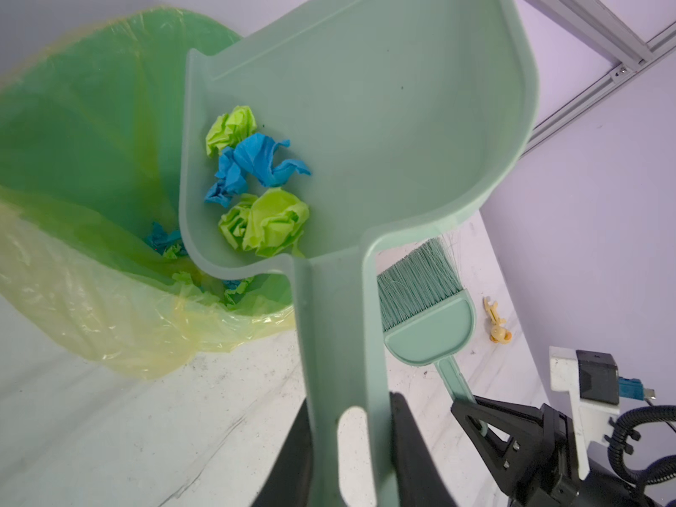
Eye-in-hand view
nearer the camera? the spot at (209, 27) or the spot at (311, 90)
Answer:
the spot at (311, 90)
Is the spot at (536, 333) or the spot at (321, 173) the nearer one?
Answer:
the spot at (321, 173)
What is the true 3D distance from the spot at (321, 173) to the spot at (355, 299)?
Answer:
8.2 cm
Please determine whether the spot at (295, 28) is closer to the camera than the spot at (355, 299). Return a boolean.
Answer:
false
